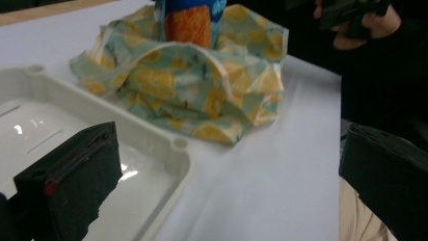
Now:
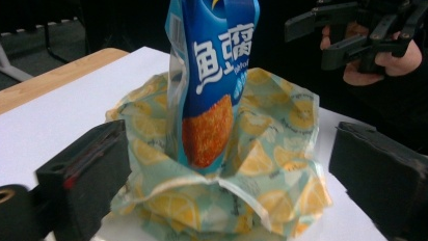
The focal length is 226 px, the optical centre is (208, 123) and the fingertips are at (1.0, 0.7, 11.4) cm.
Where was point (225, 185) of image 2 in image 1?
[195, 47]
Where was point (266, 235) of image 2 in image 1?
[231, 119]
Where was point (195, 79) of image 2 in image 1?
out of view
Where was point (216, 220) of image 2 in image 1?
[188, 82]
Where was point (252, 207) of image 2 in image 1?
[216, 66]
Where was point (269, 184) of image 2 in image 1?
[231, 57]
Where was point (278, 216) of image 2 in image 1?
[238, 86]
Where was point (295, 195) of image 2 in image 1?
[253, 76]
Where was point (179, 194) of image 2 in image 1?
[159, 67]
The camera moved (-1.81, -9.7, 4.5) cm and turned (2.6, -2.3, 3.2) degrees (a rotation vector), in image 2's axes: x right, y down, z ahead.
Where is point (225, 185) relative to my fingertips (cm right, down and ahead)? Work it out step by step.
Match in image 1: (195, 47)
Lens distortion: small
Corrected for the turn = (195, 47) rotated by (-2.6, 2.3, -3.2) degrees = (200, 59)
Parallax in y = 59 - 185 = -126 px
Pixels from centre = 59 - 123 = -64 px
Depth = (focal length * move down - pixels from centre * move ahead) / parallax = (226 * (-9.7) - (-64) * 4.5) / (-126) = (-2192.2 - (-288)) / (-126) = -1904.2 / (-126) = 15.1 cm
Right of the camera = (x - centre x) * depth / focal length = (225 - 208) * 15.1 / 226 = 1.1 cm
Down from the camera = (y - centre y) * depth / focal length = (185 - 123) * 15.1 / 226 = 4.1 cm
From the fingertips = (right, down, depth) - fingertips = (1.1, 4.1, 15.1) - (1.0, 0.7, 11.4) = (0.1, 3.4, 3.7) cm
Between the fingers? no
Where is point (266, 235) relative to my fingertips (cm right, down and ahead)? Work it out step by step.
Match in image 1: (231, 119)
Lens distortion: small
Corrected for the turn = (231, 119) rotated by (-2.6, 2.3, -3.2) degrees = (240, 128)
Parallax in y = 128 - 235 = -107 px
Pixels from centre = 128 - 123 = 5 px
Depth = (focal length * move down - pixels from centre * move ahead) / parallax = (226 * (-9.7) - 5 * 4.5) / (-107) = (-2192.2 - 22.5) / (-107) = -2214.7 / (-107) = 20.7 cm
Right of the camera = (x - centre x) * depth / focal length = (266 - 208) * 20.7 / 226 = 5.3 cm
Down from the camera = (y - centre y) * depth / focal length = (235 - 123) * 20.7 / 226 = 10.3 cm
From the fingertips = (right, down, depth) - fingertips = (5.3, 10.3, 20.7) - (1.0, 0.7, 11.4) = (4.3, 9.6, 9.3) cm
Between the fingers? no
